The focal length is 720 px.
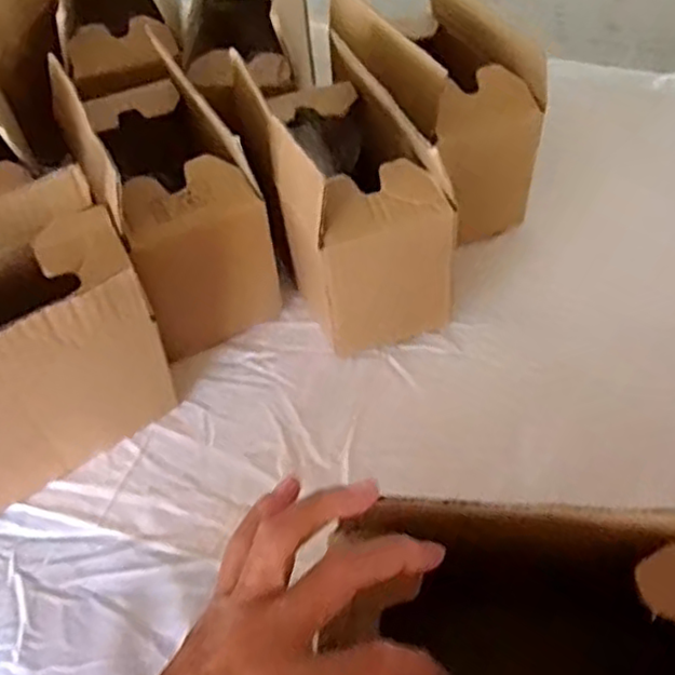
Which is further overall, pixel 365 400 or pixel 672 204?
pixel 672 204

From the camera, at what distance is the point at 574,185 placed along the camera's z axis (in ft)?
2.204

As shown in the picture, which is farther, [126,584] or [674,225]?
[674,225]

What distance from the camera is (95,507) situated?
19.39 inches

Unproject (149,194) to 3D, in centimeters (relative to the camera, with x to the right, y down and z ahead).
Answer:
(-12.4, -9.4, 48.9)

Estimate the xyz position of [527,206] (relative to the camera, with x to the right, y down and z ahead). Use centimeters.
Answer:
(17.4, -11.9, 64.8)

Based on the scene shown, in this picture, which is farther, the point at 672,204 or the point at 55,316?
the point at 672,204

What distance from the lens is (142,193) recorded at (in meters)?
0.486

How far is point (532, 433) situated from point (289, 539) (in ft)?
0.949

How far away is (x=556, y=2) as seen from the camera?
8.123 feet

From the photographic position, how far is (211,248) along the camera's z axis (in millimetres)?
526

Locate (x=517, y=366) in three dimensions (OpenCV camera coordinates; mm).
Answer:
(142, 23, 558)

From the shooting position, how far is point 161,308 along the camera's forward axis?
533 millimetres

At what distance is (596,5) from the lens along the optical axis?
249.7cm

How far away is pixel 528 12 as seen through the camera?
236.4cm

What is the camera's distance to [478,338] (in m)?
0.568

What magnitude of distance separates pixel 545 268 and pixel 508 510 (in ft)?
1.206

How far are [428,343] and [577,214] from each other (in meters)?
0.214

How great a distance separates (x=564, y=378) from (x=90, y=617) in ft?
1.218

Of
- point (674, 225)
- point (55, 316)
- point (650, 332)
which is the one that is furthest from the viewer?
point (674, 225)

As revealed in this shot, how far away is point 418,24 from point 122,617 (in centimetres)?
52.2

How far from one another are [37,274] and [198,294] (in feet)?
0.388

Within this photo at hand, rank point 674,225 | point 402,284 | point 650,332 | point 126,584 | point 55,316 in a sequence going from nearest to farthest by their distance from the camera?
point 55,316
point 126,584
point 402,284
point 650,332
point 674,225
